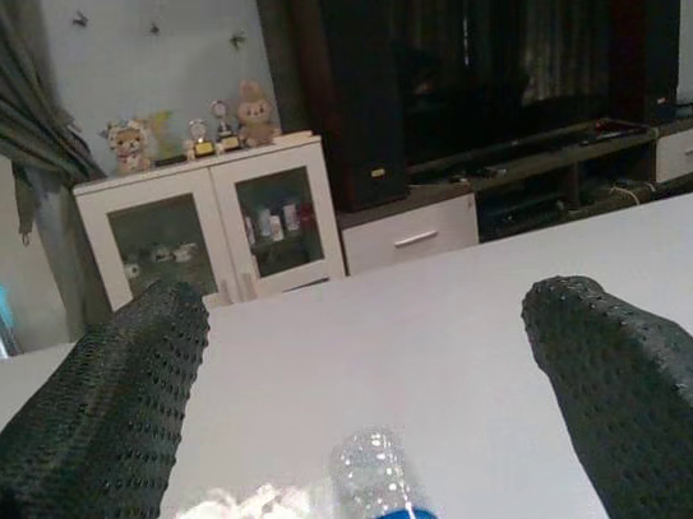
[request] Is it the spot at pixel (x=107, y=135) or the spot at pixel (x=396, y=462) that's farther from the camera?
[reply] The spot at pixel (x=107, y=135)
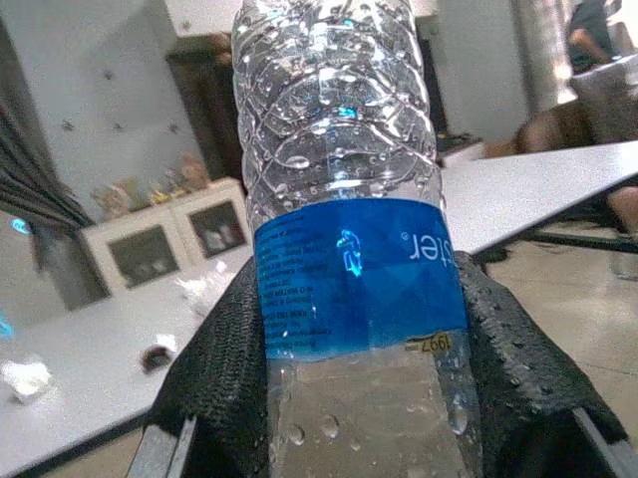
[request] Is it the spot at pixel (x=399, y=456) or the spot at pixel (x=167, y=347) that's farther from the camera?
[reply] The spot at pixel (x=167, y=347)
